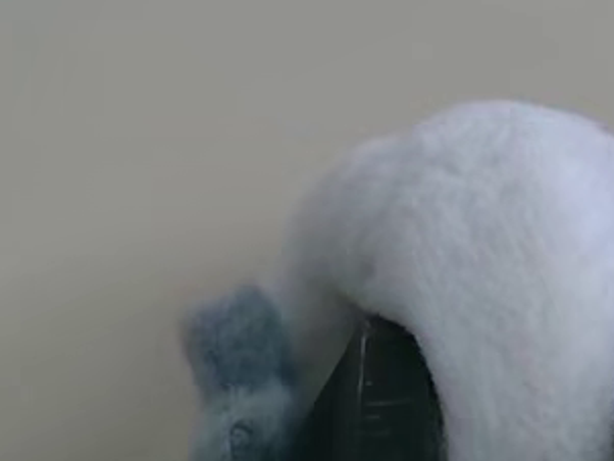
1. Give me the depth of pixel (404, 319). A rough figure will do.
8 cm
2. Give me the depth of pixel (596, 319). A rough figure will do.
7 cm
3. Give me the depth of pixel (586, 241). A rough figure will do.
7 cm
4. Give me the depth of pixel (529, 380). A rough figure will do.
7 cm
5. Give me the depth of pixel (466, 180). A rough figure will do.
8 cm
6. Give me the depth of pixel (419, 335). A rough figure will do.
7 cm
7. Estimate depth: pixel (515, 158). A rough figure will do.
8 cm
